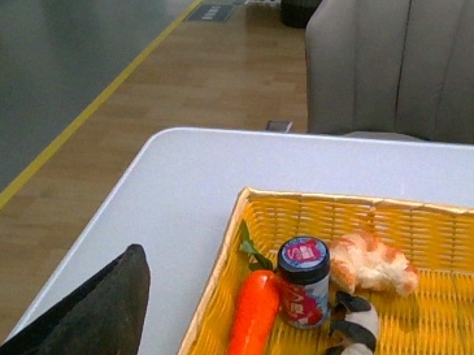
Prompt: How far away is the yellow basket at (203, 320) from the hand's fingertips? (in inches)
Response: I estimate 14.0 inches.

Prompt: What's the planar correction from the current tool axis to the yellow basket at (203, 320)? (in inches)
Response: Move 3.6 inches left and 10.2 inches down.

